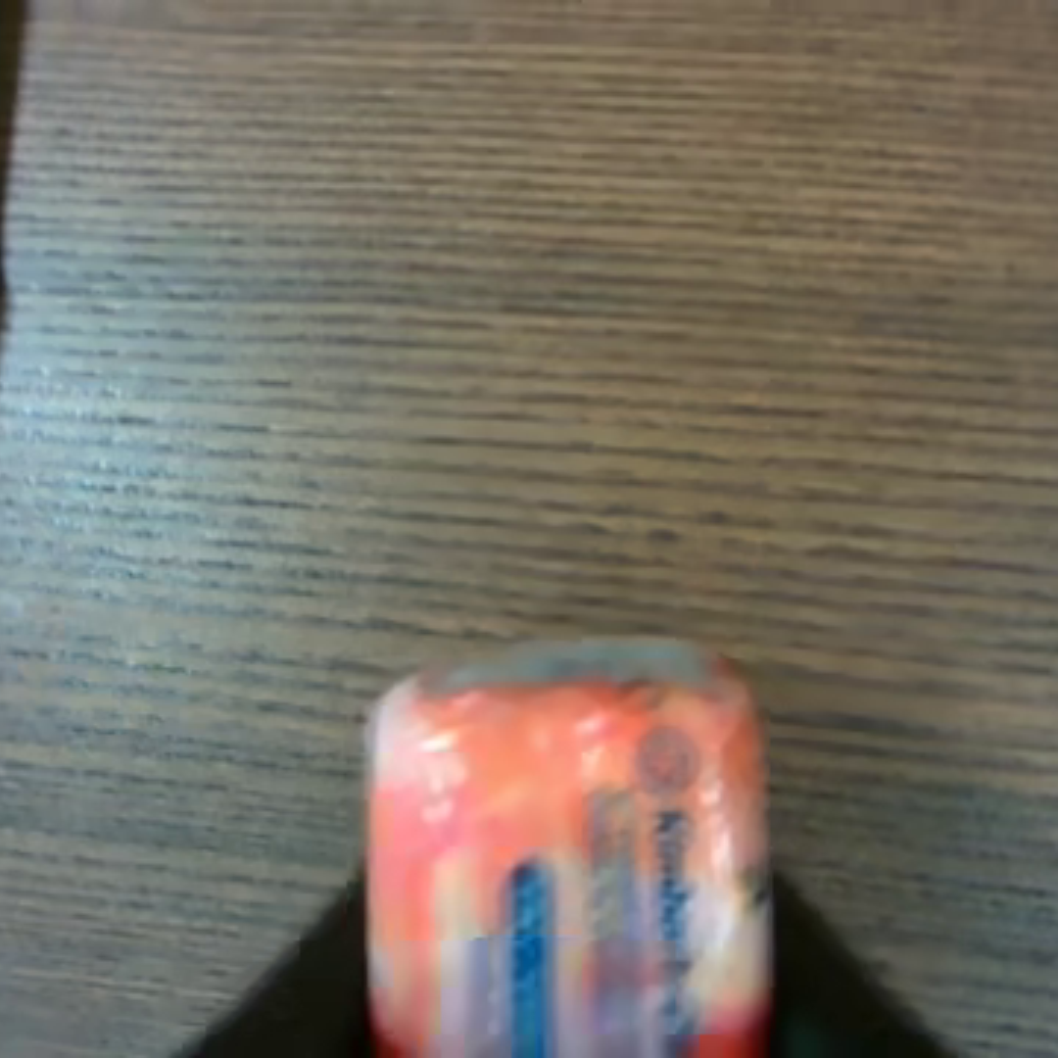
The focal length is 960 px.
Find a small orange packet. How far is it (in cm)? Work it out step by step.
Position in the image: (568, 839)
Endpoints: (365, 850), (768, 850)
Size in the image = 768 − 365 = 403 px
True size ≈ 2.8 cm
Distance from the camera = focal length × true size ÷ size in the image = 960 × 2.8 ÷ 403 = 6.7 cm
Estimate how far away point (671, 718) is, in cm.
6.3
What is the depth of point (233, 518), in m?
0.118
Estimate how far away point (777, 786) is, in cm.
11.1
